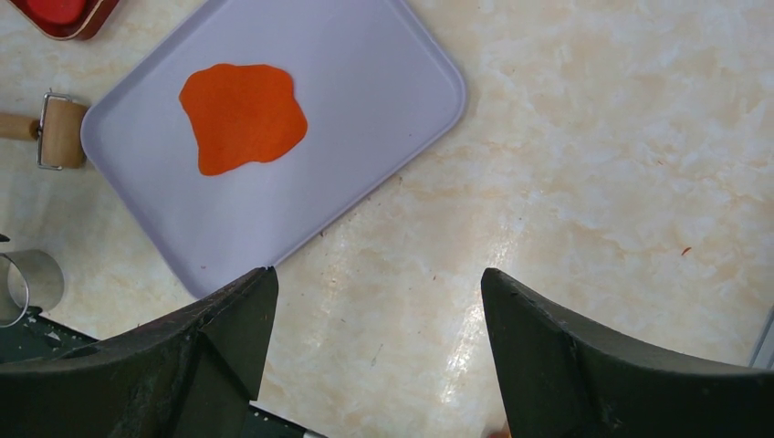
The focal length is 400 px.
Input: What is the position of the smooth round orange-red clay disc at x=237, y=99 relative to the gripper's fingertip point, as x, y, z in millimetres with camera axes x right, y down, z forward?
Output: -130, -129, 202
